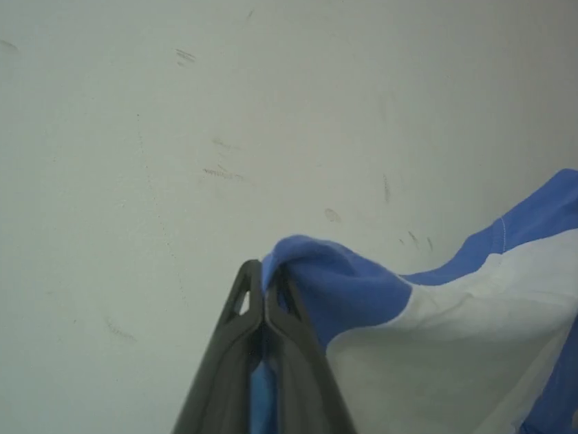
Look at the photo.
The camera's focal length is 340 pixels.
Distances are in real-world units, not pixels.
Could you work out the distance between point 467,60 and point 58,194?
The distance of point 467,60 from point 58,194 is about 37.1 centimetres.
Are the camera and point 151,91 less than 50 centimetres apart? True or false?
true
Less than 19 centimetres between the lens and point 252,253? True or false?
false
Which has the lower depth value, point 199,106 or point 467,60?
Between point 199,106 and point 467,60, the lens is nearest to point 199,106.
Which is at a greater distance from the camera, point 58,194 or point 208,403?
Between point 58,194 and point 208,403, the object deeper in the scene is point 58,194.
Based on this photo, what's the distance between point 151,91 and point 252,253?
The vector from point 151,91 to point 252,253 has a length of 14.3 centimetres.
